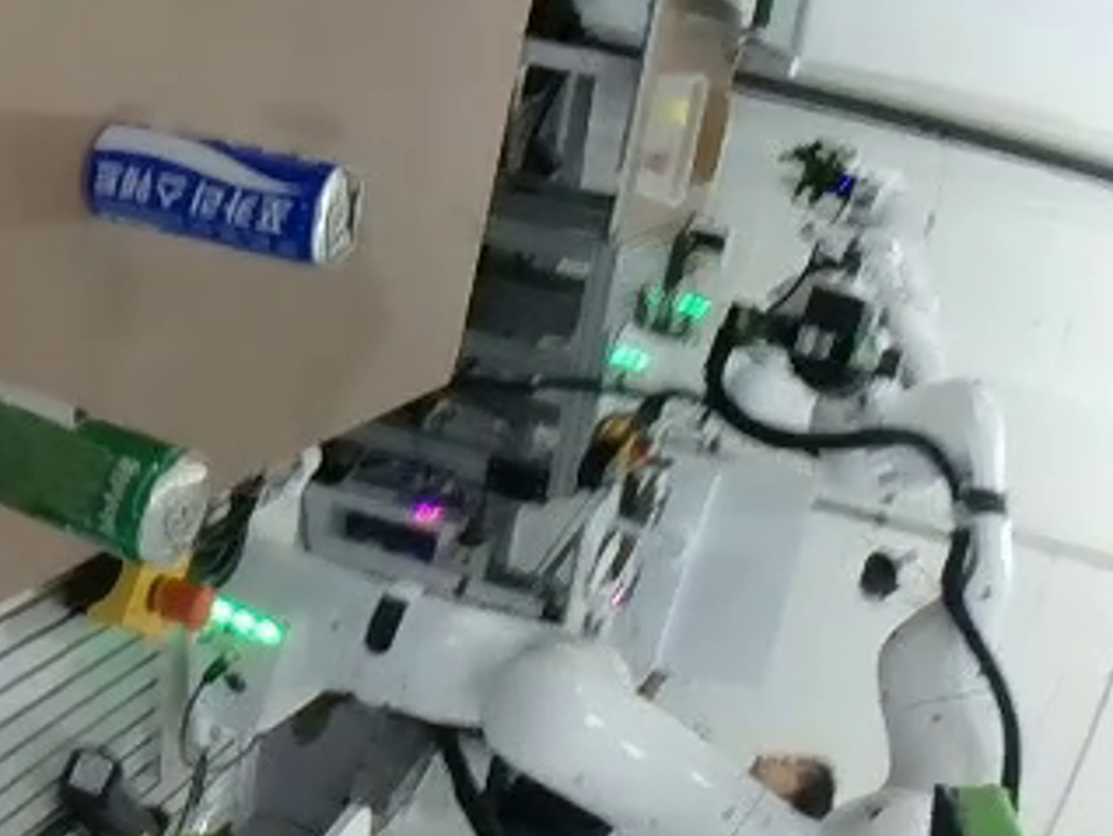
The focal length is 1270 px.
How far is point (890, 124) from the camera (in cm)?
423.7
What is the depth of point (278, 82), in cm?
75.0
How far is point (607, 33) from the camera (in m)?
4.241
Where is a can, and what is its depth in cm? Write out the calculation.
Location: (246, 197)
Edge pixels: (213, 241), (233, 145)
Apparent span = sqrt((233 - 213)**2 + (241 - 145)**2) = 98 px
Actual span ~ 4.6 cm
Distance from the camera = focal length * actual span / apparent span = 1270 * 4.6 / 98 = 59.6 cm
